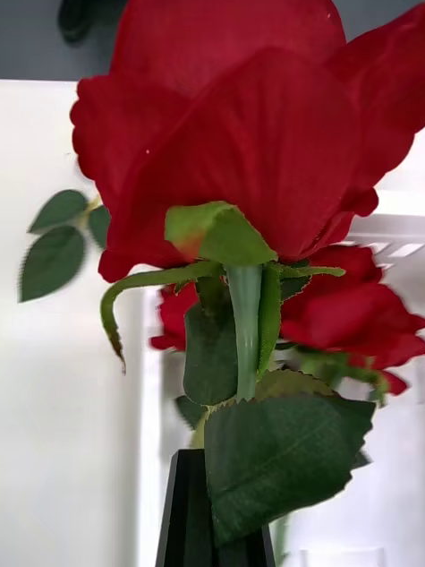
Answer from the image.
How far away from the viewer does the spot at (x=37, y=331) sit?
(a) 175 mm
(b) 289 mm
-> b
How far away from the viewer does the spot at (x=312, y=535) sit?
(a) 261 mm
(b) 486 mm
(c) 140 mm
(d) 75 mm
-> a
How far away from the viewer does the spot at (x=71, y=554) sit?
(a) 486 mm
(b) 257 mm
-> b
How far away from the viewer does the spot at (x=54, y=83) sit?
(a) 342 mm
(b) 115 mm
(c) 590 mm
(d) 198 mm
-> a
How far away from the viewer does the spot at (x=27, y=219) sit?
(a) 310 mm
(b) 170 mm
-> a
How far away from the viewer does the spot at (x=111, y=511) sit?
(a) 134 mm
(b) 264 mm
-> b
